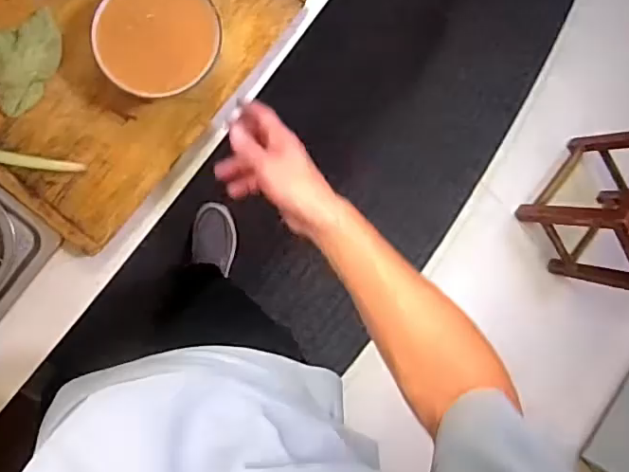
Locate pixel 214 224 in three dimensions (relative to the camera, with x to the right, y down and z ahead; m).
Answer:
(-0.255, -0.028, 1.464)

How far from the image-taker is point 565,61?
5.580 ft

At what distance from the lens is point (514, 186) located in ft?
5.64

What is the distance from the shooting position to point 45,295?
0.65 meters

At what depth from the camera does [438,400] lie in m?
0.49

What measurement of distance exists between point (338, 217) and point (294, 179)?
0.06 m

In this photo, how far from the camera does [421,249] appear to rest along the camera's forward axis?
167.1 cm

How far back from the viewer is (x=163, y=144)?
649mm

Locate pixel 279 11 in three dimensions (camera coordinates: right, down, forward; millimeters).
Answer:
(-32, -274, 685)

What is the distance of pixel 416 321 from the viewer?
0.51 metres

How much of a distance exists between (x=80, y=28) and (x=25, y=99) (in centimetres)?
10.9

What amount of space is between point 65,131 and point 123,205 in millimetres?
111

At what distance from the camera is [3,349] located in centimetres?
63.6

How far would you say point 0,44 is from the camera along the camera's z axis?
57.4 centimetres

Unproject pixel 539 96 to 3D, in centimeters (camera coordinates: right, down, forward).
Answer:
(73.3, -40.0, 169.9)
